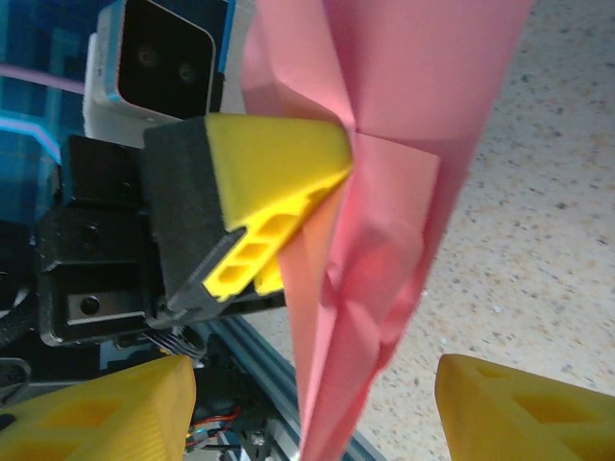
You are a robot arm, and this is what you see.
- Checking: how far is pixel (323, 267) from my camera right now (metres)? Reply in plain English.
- Measured from the camera, pixel (323, 267) is 0.104 m away.
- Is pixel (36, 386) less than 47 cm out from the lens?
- yes
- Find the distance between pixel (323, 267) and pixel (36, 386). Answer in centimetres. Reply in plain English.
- The real-world distance between pixel (323, 267) and pixel (36, 386) is approximately 18.7 cm.
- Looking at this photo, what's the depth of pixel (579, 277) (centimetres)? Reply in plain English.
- The z-distance from the camera to pixel (579, 277) is 17.4 cm.
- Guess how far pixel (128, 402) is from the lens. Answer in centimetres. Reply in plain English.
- The depth of pixel (128, 402) is 6.9 cm.
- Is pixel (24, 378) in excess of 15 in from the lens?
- no
